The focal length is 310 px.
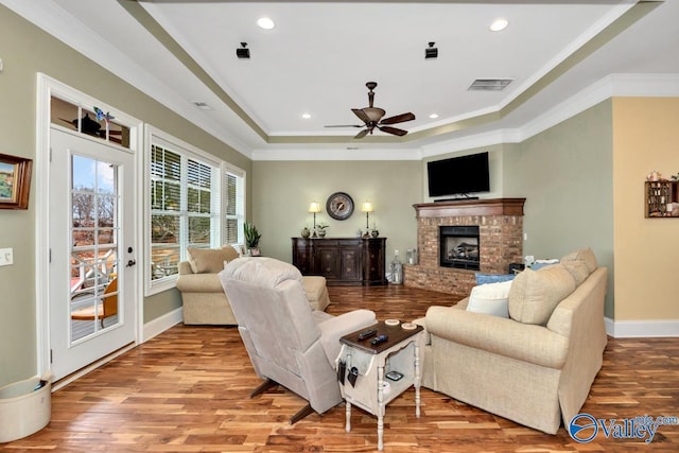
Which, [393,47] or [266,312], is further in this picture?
[393,47]

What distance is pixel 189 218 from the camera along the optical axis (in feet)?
15.3

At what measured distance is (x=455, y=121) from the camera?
215 inches

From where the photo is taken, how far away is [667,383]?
2.54 metres

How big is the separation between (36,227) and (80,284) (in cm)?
65

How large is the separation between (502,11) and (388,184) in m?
4.35

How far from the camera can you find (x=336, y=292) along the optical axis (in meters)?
5.93

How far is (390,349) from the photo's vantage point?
1.85m

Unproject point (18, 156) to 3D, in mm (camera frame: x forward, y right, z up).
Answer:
(2166, -2222, 485)

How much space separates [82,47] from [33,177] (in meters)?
1.21

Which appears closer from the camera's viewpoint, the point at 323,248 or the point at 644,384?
the point at 644,384

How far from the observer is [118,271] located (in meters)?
3.15

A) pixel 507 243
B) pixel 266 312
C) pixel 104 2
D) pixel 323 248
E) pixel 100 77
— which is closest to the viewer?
pixel 266 312

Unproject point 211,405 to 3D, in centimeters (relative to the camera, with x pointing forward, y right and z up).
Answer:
(228, -93, -130)

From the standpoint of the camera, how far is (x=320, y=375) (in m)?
2.01

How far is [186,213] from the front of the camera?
4551mm

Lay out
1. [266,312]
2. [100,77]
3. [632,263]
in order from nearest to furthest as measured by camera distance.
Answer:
1. [266,312]
2. [100,77]
3. [632,263]

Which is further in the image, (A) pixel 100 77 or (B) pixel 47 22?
(A) pixel 100 77

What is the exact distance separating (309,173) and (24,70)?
4.98 metres

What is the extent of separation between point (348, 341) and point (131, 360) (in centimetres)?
243

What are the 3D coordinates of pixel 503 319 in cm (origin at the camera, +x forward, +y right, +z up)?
(201, 105, -60)

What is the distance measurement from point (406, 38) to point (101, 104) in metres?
2.97

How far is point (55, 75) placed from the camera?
96.6 inches
